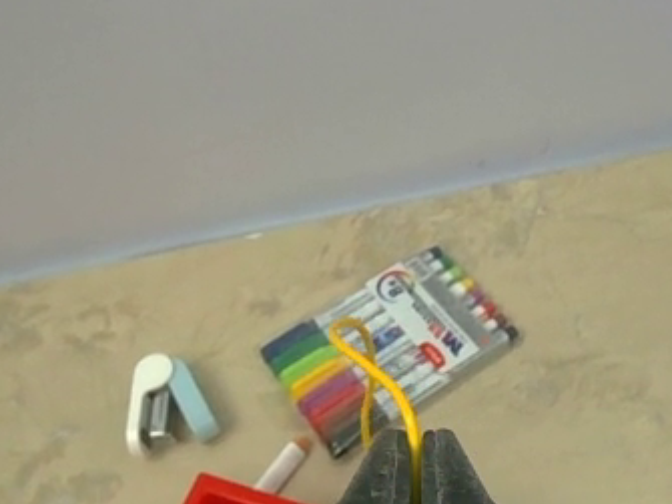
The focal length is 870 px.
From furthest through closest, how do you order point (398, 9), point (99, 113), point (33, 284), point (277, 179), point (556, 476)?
point (33, 284)
point (277, 179)
point (99, 113)
point (398, 9)
point (556, 476)

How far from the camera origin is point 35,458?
1.896ft

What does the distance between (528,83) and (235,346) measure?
0.865 feet

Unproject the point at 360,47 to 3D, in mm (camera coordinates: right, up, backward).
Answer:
(17, 124, -556)

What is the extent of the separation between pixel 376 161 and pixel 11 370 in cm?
29.5

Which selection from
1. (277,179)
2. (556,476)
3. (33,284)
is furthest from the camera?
(33,284)

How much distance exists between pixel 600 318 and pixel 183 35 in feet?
1.011

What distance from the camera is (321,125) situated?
0.600 metres

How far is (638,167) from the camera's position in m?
0.619

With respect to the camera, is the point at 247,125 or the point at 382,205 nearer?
the point at 247,125

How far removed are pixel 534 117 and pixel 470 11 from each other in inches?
3.99

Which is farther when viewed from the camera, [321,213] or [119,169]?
[321,213]

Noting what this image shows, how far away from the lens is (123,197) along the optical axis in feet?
2.087

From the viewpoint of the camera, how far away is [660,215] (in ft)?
1.931

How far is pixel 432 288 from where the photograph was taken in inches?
22.71

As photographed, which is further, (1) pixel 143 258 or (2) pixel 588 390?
(1) pixel 143 258

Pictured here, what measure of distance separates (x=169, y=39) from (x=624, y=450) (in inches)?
14.21

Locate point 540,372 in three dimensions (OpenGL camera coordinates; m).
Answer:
(0.129, -0.075, -0.533)

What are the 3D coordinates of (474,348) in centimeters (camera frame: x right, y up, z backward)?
(8.7, -6.0, -53.8)

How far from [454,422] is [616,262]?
159 mm

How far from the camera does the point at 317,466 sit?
0.527 m

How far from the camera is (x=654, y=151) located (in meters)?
0.625

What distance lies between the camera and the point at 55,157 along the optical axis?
1.983 ft
